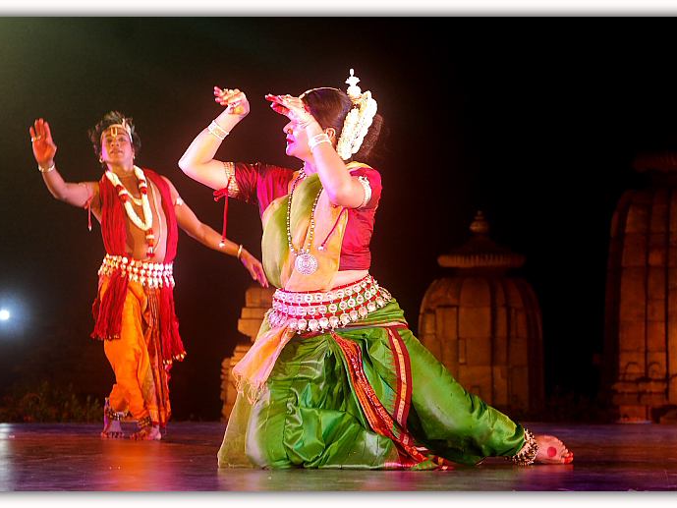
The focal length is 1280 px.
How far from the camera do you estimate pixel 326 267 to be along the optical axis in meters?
4.40

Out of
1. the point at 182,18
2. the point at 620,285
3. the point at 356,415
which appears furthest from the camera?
the point at 620,285

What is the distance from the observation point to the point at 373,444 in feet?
14.0

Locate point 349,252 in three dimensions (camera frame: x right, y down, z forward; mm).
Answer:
(38, -7, 4453)

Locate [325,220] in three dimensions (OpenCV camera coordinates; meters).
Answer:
(-0.04, -0.12, 4.42)

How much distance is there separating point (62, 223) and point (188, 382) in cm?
135

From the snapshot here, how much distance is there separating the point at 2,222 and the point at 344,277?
250 cm

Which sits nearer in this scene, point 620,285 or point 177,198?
point 177,198

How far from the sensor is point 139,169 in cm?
586

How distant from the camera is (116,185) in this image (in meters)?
5.79

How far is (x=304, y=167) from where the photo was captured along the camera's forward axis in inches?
181

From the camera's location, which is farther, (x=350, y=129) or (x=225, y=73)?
(x=225, y=73)

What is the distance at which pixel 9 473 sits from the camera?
4.35 meters

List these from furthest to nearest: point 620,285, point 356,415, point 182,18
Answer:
1. point 620,285
2. point 182,18
3. point 356,415

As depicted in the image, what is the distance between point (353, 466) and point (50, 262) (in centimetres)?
279

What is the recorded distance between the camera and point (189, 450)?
16.8 ft

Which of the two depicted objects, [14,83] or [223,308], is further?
[223,308]

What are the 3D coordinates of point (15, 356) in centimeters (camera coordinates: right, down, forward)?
(-161, 51, 641)

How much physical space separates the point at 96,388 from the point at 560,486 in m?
3.77

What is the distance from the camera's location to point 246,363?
4.38m

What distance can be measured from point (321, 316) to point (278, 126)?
1.86 m

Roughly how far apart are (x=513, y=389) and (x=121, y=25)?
112 inches

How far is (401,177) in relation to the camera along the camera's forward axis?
6.59 metres
